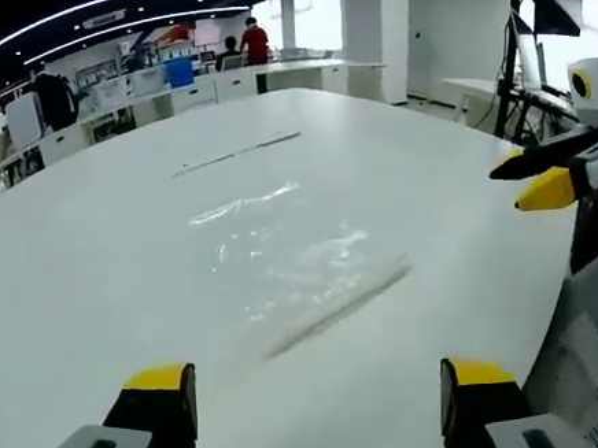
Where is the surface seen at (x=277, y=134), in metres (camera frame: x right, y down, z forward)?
(-0.050, -0.205, 0.645)

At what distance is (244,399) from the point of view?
0.581 feet

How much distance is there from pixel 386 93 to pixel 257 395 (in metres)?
4.388

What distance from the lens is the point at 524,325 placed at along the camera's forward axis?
0.638 feet

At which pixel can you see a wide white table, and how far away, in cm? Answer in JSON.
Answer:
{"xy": [73, 271], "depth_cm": 29.4}

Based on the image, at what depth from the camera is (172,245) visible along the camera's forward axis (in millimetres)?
328

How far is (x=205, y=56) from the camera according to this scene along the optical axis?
4.159 meters

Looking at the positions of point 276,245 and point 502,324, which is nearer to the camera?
point 502,324

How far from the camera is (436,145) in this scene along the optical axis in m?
0.560

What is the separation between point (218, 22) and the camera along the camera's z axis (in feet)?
17.610

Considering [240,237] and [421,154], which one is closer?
[240,237]

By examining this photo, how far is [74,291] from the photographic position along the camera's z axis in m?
0.266

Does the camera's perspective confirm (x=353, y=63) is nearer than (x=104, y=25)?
Yes

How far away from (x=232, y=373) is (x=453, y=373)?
16.5cm

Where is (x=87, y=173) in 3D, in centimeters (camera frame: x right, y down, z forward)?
(-55.4, -13.4, 59.9)

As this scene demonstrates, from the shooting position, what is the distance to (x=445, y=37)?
333.1 centimetres

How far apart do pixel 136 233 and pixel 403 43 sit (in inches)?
180.20

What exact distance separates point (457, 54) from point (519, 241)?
4.494m
